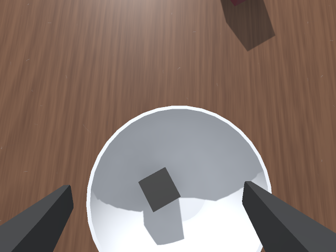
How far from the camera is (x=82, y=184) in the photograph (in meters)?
0.227

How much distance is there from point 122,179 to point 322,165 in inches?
8.73

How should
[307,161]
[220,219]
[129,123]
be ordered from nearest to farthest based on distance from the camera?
1. [129,123]
2. [220,219]
3. [307,161]

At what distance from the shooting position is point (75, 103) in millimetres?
243

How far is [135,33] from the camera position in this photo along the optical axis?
0.865 feet

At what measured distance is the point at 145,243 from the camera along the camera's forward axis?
20.4 cm

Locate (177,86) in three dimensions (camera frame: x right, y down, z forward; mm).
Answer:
(11, -46, 253)

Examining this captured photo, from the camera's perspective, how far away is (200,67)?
10.19 inches

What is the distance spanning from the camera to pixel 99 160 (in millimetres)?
185

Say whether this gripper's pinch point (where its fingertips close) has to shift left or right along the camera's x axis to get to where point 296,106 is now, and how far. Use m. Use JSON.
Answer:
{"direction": "right", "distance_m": 0.157}

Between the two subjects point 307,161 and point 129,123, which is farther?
point 307,161

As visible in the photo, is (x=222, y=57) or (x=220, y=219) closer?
(x=220, y=219)

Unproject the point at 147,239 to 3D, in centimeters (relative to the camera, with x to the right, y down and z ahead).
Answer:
(-1.9, 10.9, 20.7)

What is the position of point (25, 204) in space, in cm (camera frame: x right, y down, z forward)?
(-14.5, 8.0, 22.1)

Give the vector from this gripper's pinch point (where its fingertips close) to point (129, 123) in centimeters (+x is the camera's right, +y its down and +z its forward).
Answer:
(-2.8, -4.5, 5.6)

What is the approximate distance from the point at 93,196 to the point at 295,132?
0.226 metres

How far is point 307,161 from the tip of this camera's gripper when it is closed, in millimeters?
194

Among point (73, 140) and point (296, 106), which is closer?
point (73, 140)

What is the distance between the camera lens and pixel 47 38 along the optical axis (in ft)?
0.843

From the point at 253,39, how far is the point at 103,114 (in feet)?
0.667

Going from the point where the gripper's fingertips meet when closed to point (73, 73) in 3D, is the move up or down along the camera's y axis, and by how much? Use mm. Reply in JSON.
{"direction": "up", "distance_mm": 103}

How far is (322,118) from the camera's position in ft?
0.833

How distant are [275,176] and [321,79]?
13.5 cm

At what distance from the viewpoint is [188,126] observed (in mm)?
217

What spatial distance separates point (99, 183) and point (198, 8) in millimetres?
238

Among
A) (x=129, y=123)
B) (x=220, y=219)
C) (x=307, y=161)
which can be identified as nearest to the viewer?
(x=129, y=123)

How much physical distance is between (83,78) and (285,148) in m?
0.244
